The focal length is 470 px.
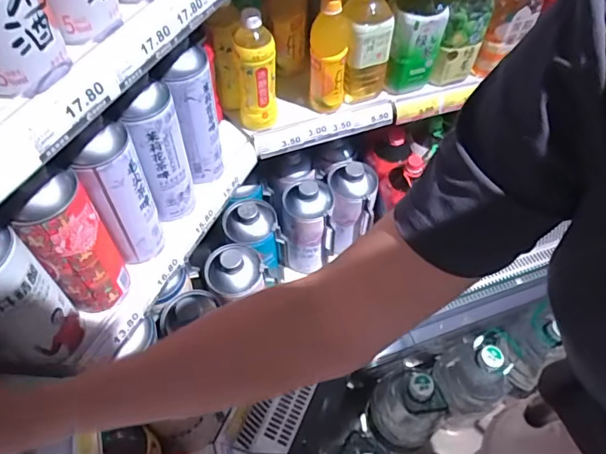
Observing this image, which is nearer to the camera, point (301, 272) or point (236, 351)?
point (236, 351)

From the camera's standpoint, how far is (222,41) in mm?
714

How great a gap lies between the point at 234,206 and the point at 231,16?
1.283ft

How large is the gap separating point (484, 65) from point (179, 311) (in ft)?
2.376

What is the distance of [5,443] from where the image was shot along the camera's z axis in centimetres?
33.4

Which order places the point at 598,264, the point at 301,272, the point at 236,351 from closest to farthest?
the point at 598,264 → the point at 236,351 → the point at 301,272

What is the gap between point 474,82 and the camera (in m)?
0.916

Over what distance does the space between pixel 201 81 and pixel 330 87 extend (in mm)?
276

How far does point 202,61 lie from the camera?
59.1 cm

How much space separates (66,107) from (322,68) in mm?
458

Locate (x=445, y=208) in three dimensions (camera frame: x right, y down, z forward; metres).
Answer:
(0.082, -0.011, 0.270)

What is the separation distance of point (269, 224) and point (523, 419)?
0.527 metres

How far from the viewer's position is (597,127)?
206mm

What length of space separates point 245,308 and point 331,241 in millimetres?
714

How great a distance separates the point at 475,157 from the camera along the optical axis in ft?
0.817

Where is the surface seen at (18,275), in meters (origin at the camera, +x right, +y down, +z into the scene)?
(-0.275, 0.046, 0.457)

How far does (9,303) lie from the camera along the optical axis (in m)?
0.460

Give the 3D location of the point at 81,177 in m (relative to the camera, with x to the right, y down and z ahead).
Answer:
(-0.237, -0.054, 0.500)

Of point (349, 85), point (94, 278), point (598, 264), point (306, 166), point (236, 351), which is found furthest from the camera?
point (306, 166)

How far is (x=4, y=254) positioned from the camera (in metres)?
0.441

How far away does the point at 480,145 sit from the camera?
0.816 feet

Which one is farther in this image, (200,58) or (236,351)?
(200,58)

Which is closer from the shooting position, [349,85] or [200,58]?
[200,58]
